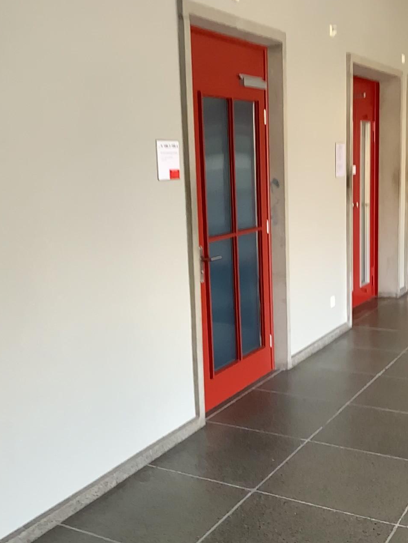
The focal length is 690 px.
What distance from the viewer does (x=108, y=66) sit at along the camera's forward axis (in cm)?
332

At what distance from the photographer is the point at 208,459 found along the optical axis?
3672mm

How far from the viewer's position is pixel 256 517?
3.04 metres

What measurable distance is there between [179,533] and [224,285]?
1937 mm

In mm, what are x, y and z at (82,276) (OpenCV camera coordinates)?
(-571, 22, 3222)

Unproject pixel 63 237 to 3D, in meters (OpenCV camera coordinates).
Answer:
(-0.64, -0.15, 3.09)

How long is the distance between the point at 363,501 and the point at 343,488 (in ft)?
0.48

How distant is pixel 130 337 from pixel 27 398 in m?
0.77

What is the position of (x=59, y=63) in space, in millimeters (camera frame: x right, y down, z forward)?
(-632, -913, 3018)

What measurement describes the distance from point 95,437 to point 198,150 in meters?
1.76

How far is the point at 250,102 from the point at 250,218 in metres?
0.81

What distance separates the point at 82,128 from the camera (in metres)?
3.17

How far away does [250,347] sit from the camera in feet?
16.2

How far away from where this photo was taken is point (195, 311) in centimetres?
411

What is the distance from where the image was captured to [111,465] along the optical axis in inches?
135

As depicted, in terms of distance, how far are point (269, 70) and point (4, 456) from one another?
326 cm

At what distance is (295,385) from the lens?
4.87 metres

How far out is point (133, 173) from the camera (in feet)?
11.7
